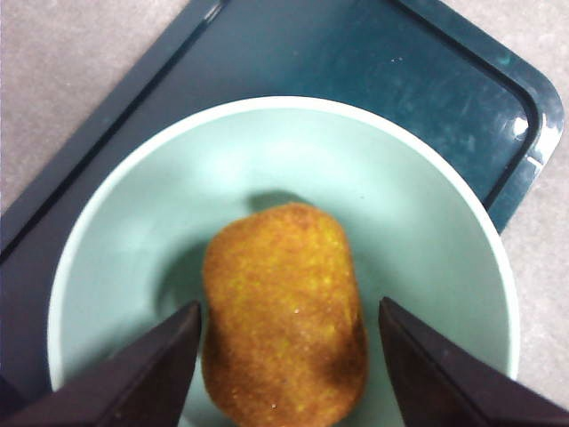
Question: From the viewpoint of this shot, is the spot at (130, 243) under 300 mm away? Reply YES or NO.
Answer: YES

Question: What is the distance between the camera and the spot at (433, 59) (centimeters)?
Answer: 18.2

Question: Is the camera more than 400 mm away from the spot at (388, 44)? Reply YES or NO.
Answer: NO

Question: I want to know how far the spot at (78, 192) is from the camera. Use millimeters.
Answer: 164

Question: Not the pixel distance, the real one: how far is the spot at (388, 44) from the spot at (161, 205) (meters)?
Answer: 0.123

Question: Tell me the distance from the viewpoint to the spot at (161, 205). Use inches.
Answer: 5.2

